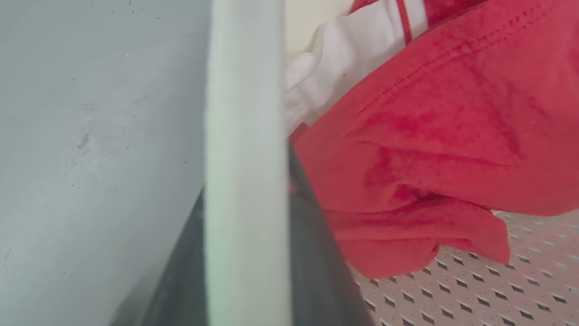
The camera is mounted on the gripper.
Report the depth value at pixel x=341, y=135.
Approx. 0.192 m.
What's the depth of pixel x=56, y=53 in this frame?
Approx. 0.371 m.
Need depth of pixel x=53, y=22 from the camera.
Approx. 0.369 m.
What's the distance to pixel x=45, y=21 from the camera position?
Approx. 0.367 m.
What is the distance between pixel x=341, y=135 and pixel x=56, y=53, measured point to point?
Approx. 0.359 m.
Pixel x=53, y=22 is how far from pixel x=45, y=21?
Approx. 0.008 m.
